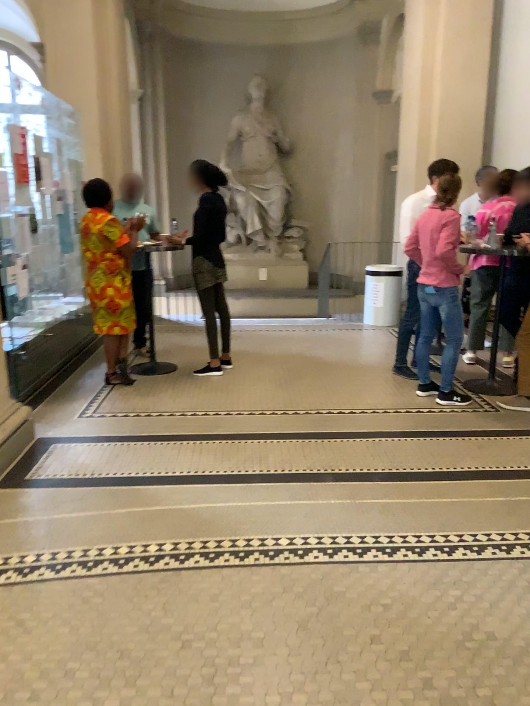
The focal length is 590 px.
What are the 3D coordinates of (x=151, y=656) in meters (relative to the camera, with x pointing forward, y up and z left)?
(1.91, -0.99, 0.37)

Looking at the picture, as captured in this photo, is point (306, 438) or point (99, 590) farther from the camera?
point (306, 438)

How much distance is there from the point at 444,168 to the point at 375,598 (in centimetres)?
307

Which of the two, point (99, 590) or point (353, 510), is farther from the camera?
point (353, 510)

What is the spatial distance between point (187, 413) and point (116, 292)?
1.14m

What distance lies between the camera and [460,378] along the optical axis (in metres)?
4.92

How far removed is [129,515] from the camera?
9.05 feet

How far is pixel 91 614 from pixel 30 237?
10.6 feet

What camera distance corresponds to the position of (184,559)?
2426 mm

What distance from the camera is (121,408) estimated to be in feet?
14.0

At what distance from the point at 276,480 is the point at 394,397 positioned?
5.48 feet

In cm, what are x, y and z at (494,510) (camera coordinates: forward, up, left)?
(277, -75, -107)

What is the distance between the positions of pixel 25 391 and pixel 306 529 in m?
2.66

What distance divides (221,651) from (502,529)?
1382mm

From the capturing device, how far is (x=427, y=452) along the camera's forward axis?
3.44 metres

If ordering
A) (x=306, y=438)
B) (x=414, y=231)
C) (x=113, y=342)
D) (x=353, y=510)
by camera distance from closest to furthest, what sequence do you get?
(x=353, y=510) → (x=306, y=438) → (x=414, y=231) → (x=113, y=342)

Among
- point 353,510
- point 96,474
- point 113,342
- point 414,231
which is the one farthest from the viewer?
point 113,342

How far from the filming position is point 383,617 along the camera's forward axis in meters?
2.09

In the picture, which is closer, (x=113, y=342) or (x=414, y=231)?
(x=414, y=231)

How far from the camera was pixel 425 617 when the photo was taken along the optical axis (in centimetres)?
209

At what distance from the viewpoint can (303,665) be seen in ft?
6.15

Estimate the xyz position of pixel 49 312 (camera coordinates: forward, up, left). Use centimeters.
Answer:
(472, 32, 174)

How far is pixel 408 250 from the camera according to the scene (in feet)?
14.5
